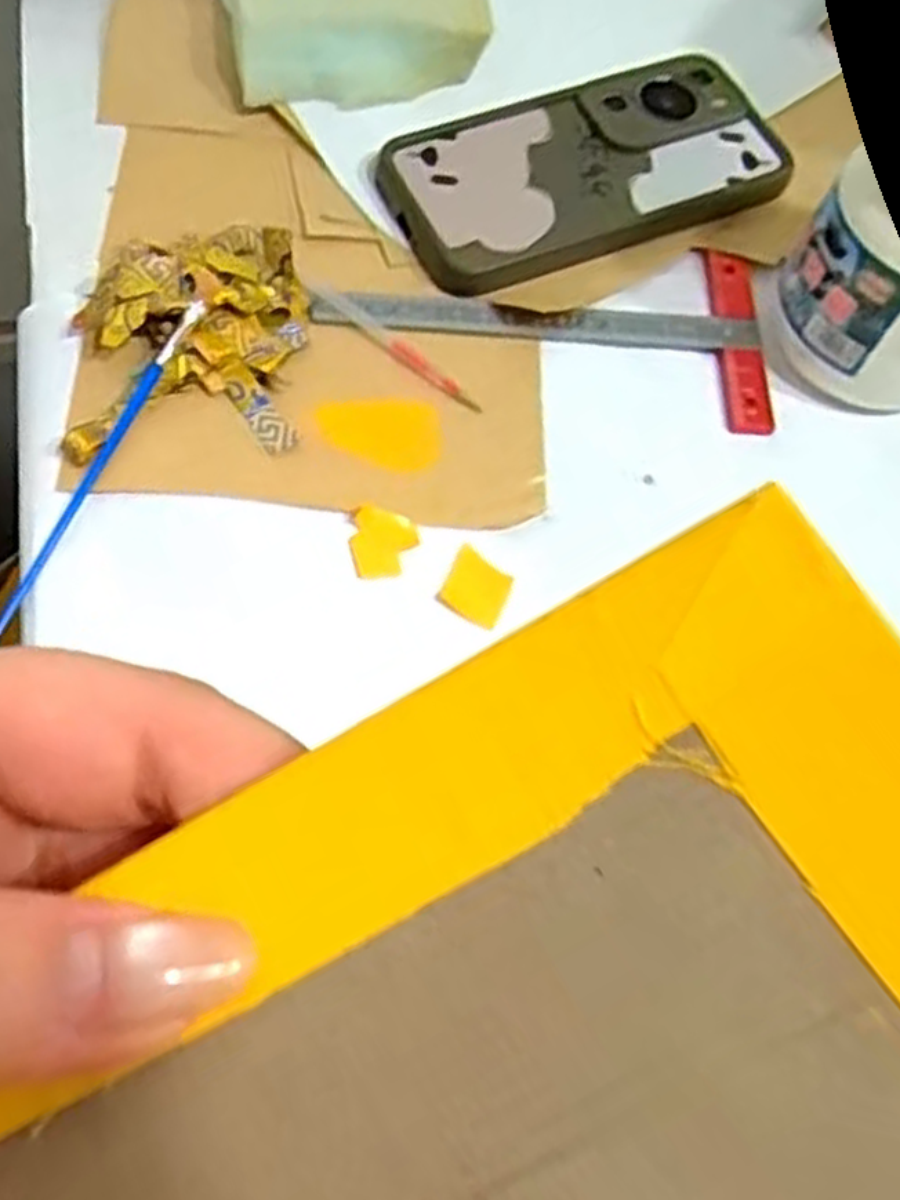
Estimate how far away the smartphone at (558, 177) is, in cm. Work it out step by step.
Edge pixels: (400, 229), (760, 114)
Real span parallel to the image plane ≈ 15.3 cm
Apparent span = sqrt((760 - 400)^2 + (229 - 114)^2) = 378 px
Focal length ≈ 1070 px
Depth = focal length * real span / apparent span = 1070 * 15.3 / 378 = 43.3 cm
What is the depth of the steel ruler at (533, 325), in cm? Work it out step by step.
Edge pixels: (309, 305), (760, 339)
Real span parallel to the image plane ≈ 17.2 cm
Apparent span = sqrt((760 - 309)^2 + (339 - 305)^2) = 452 px
Depth = focal length * real span / apparent span = 1070 * 17.2 / 452 = 40.7 cm
